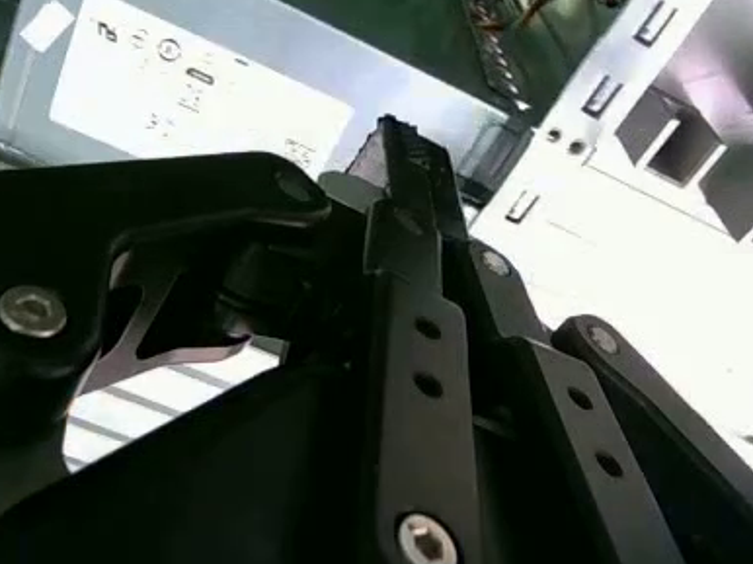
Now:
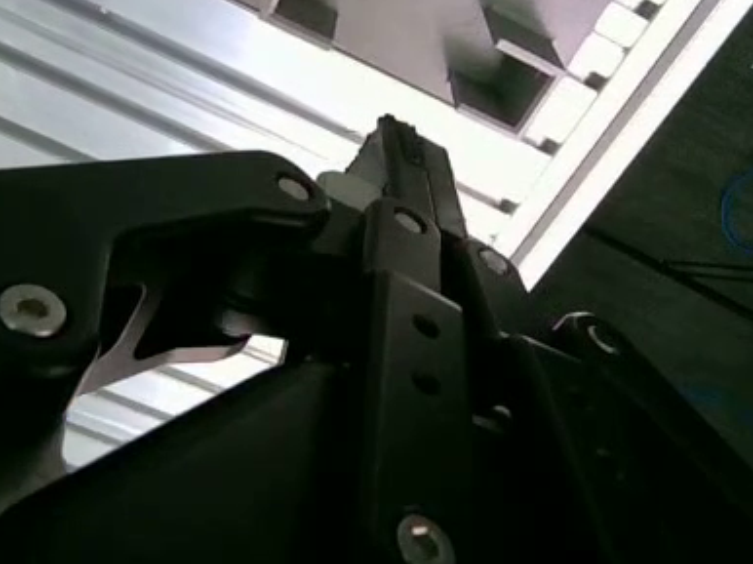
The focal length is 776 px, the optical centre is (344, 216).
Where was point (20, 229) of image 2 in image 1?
on the gripper
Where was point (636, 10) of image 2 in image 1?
out of view
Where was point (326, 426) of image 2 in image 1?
on the gripper
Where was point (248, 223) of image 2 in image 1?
on the gripper
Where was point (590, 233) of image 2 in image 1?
hidden
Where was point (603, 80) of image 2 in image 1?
out of view
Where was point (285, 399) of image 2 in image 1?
on the gripper
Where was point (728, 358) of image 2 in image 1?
out of view
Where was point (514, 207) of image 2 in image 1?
out of view
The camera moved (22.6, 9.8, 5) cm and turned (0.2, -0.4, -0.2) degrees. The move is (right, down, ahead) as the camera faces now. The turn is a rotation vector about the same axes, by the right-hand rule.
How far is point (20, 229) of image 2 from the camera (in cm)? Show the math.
Match in image 1: it moves with the camera, so can't triangulate
Depth by eye ≈ 8.5 cm
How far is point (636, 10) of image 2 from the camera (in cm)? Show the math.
Match in image 1: out of view, so can't triangulate
Depth by eye ≈ 35.5 cm
